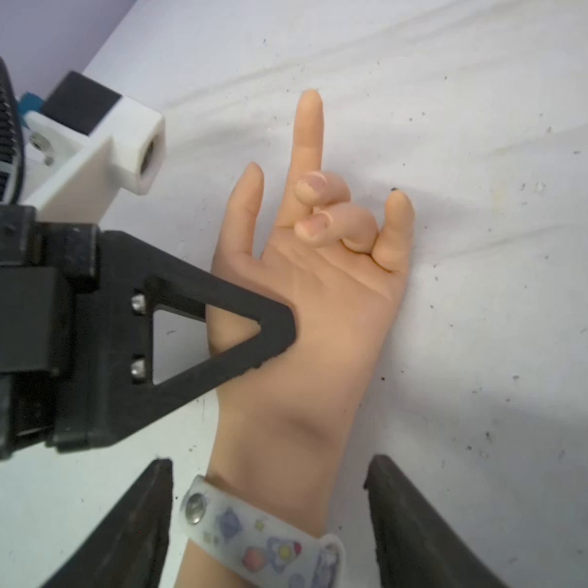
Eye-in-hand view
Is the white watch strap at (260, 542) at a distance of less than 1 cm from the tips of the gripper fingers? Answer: No.
